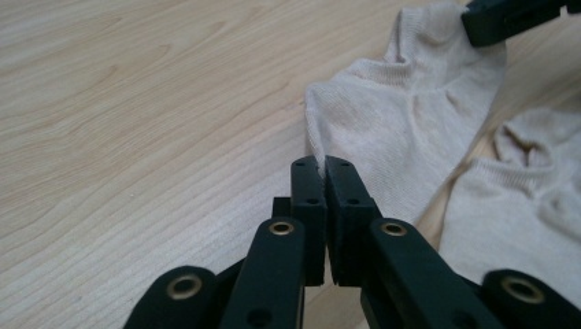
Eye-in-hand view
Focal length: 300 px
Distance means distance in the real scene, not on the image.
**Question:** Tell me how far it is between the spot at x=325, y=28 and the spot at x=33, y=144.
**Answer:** Roughly 221mm in a straight line.

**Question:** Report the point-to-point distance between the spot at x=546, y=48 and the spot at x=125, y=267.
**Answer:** approx 317mm

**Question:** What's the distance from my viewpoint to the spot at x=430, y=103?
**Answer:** Roughly 181mm from the viewpoint.

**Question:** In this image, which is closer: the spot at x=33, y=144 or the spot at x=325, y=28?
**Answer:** I'd say the spot at x=33, y=144.

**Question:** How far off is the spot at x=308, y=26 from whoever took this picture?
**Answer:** I'd say 244mm.

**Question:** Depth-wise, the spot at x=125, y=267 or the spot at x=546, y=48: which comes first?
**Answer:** The spot at x=125, y=267 is the nearer one.

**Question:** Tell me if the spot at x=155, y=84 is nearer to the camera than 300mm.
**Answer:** Yes

